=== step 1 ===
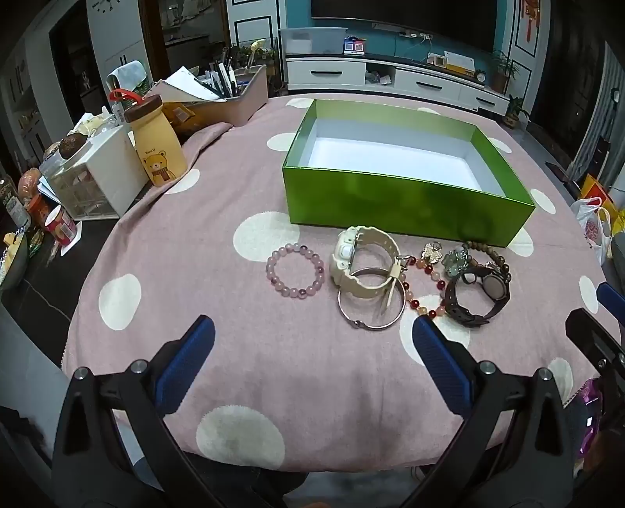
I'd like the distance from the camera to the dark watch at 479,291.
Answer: 20.1 cm
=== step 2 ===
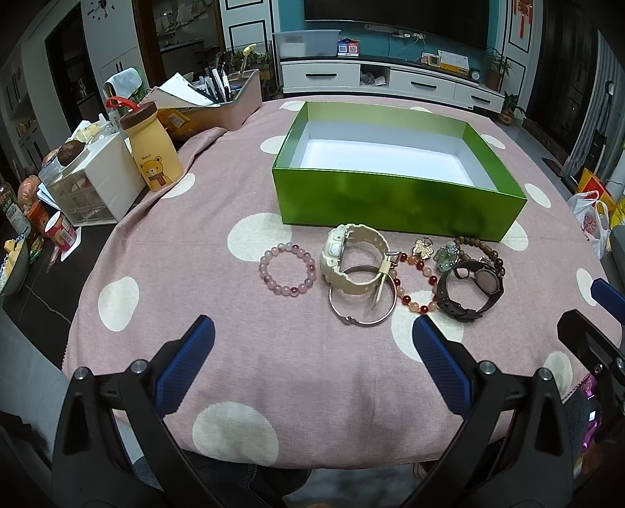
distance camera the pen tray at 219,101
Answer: 41.4 cm
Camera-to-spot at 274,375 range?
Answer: 16.8 cm
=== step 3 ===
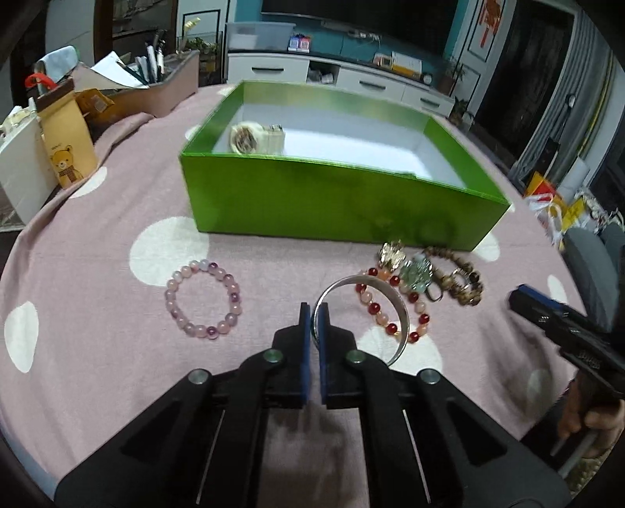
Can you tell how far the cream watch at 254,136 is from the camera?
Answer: 22.2 cm
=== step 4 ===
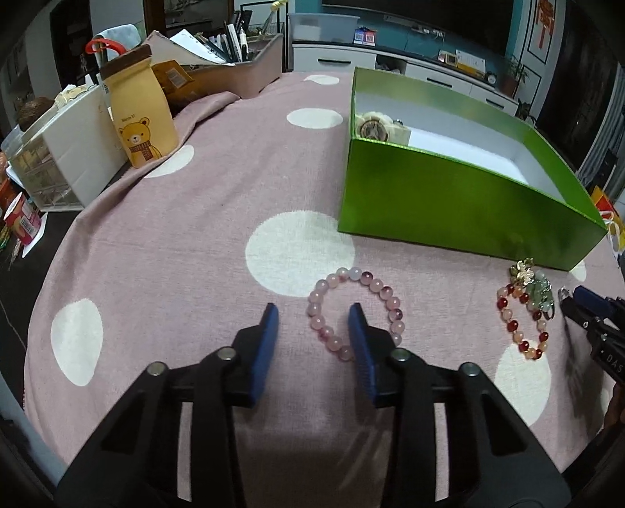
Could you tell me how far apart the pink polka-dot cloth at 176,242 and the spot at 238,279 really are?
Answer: 6.1 cm
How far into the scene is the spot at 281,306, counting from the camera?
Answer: 13.4 cm
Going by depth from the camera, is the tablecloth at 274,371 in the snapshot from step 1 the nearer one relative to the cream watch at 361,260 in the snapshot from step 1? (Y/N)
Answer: Y
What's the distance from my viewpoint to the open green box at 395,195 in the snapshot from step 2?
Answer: 21.1 cm
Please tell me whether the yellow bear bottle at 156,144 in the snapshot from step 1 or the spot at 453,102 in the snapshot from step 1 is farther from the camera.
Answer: the spot at 453,102 in the snapshot from step 1
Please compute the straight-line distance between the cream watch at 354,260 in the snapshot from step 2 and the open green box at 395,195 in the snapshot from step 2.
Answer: 7.4 cm
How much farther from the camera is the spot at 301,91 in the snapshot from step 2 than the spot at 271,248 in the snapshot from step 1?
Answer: 135.5 cm
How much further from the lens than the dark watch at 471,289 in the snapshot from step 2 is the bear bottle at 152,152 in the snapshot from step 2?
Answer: 7.8 cm
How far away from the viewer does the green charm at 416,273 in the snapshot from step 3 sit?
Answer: 17.8 cm
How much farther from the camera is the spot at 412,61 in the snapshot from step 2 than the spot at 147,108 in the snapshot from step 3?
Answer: 119.8 cm
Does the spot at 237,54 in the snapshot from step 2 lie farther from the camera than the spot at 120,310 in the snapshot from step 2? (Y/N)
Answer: Y
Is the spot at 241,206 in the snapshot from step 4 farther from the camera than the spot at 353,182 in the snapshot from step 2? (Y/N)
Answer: N
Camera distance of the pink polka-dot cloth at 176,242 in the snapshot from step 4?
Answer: 15.7 cm
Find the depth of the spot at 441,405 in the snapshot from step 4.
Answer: 9.8 cm
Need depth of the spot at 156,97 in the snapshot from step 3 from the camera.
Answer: 28.1 cm
